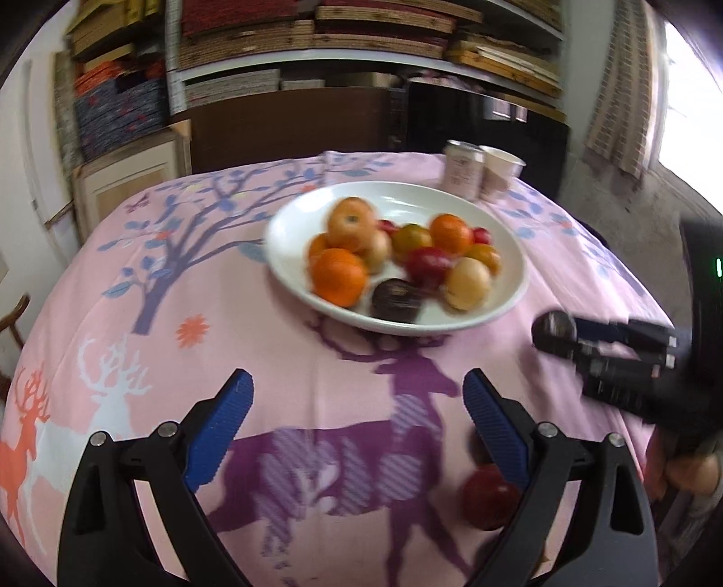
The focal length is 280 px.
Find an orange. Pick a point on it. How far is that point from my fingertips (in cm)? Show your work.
Where the fingertips would meet: at (356, 370), depth ≈ 13.1 cm
Orange: at (340, 276), depth ≈ 18.8 cm
Forward = object depth - fingertip depth = 18.8 - 13.1 = 5.7 cm
Right of the fingertips ≈ -1.1 cm
Down from the fingertips ≈ -4.9 cm
Total distance = √(forward² + right² + down²) = √(5.7² + (-1.1)² + (-4.9)²) = 7.6 cm
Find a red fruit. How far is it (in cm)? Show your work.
Position in the image: (428, 266)
Edges: (407, 257), (446, 276)
Span in pixels = √((446 - 407)² + (276 - 257)²) = 43 px
True span ≈ 3.4 cm
Depth = focal length · true span / span in pixels = 280 · 3.4 / 43 = 22.1 cm
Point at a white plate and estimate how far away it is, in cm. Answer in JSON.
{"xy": [397, 202], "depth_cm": 34.7}
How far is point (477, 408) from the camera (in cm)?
9.5
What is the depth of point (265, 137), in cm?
91.6
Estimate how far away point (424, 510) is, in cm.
11.9
